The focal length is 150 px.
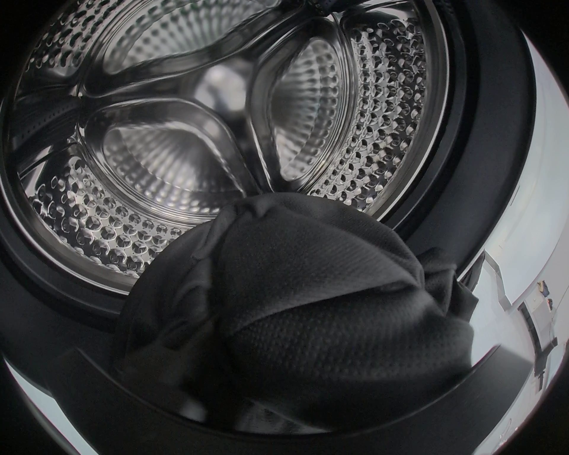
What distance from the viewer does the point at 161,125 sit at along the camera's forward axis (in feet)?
0.561

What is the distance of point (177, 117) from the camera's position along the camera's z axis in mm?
174

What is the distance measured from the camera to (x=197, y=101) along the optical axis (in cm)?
16.9
